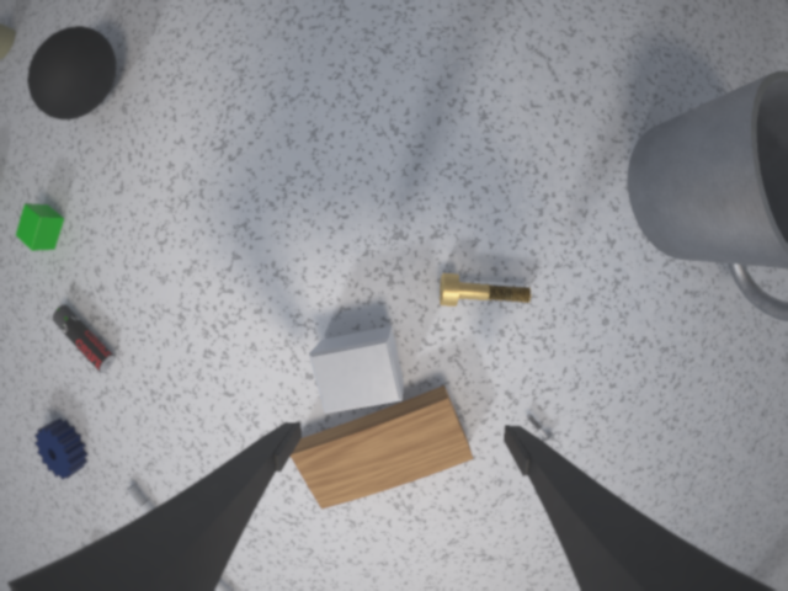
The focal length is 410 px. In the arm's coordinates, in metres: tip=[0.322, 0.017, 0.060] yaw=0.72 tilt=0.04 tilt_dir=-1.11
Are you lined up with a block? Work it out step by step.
Block: at (357, 369)
Spot straight below the gripper: (404, 383)
Gap right in the image: about -0.020 m
Gap up in the image: about 0.016 m
Image right, in the arm's axes = (cos(yaw), sin(yaw)) = (cos(0.72), sin(0.72)) = (0.752, 0.659)
Image up, in the arm's axes = (-sin(yaw), cos(yaw)) = (-0.659, 0.752)
Move = gap right * image right + gap up * image up = -0.020 * (0.752, 0.659) + 0.016 * (-0.659, 0.752) = (-0.026, -0.001) m
Goal = tip + move = (0.322, 0.017) + (-0.026, -0.001) = (0.296, 0.016) m
Distance to move = sqrt((-0.026)^2 + (-0.001)^2) = 0.026 m
Lined up (within 0.02 m)? 0.026 >= 0.02, so no
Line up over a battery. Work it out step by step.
Battery: at (83, 339)
Spot straight below the gripper: (404, 383)
Gap right in the image: about -0.190 m
Gap up in the image: about 0.017 m
Image right, in the arm's axes = (cos(yaw), sin(yaw)) = (cos(0.72), sin(0.72)) = (0.752, 0.659)
Image up, in the arm's axes = (-sin(yaw), cos(yaw)) = (-0.659, 0.752)
Move = gap right * image right + gap up * image up = -0.190 * (0.752, 0.659) + 0.017 * (-0.659, 0.752) = (-0.154, -0.112) m
Goal = tip + move = (0.322, 0.017) + (-0.154, -0.112) = (0.168, -0.095) m
Distance to move = sqrt((-0.154)^2 + (-0.112)^2) = 0.190 m
Lined up to begin with (within 0.02 m)? 0.190 >= 0.02, so no
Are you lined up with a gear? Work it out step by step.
Gear: at (60, 448)
Spot straight below the gripper: (404, 383)
Gap right in the image: about -0.227 m
Gap up in the image: about -0.059 m
Image right, in the arm's axes = (cos(yaw), sin(yaw)) = (cos(0.72), sin(0.72)) = (0.752, 0.659)
Image up, in the arm's axes = (-sin(yaw), cos(yaw)) = (-0.659, 0.752)
Move = gap right * image right + gap up * image up = -0.227 * (0.752, 0.659) + (-0.059) * (-0.659, 0.752) = (-0.132, -0.194) m
Goal = tip + move = (0.322, 0.017) + (-0.132, -0.194) = (0.190, -0.177) m
Distance to move = sqrt((-0.132)^2 + (-0.194)^2) = 0.235 m
Lined up (within 0.02 m)? 0.235 >= 0.02, so no
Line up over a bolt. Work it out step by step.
Bolt: at (478, 291)
Spot straight below the gripper: (404, 383)
Gap right in the image: about 0.033 m
Gap up in the image: about 0.048 m
Image right, in the arm's axes = (cos(yaw), sin(yaw)) = (cos(0.72), sin(0.72)) = (0.752, 0.659)
Image up, in the arm's axes = (-sin(yaw), cos(yaw)) = (-0.659, 0.752)
Move = gap right * image right + gap up * image up = 0.033 * (0.752, 0.659) + 0.048 * (-0.659, 0.752) = (-0.007, 0.058) m
Goal = tip + move = (0.322, 0.017) + (-0.007, 0.058) = (0.315, 0.075) m
Distance to move = sqrt((-0.007)^2 + 0.058^2) = 0.058 m
Lined up to begin with (within 0.02 m)? 0.058 >= 0.02, so no
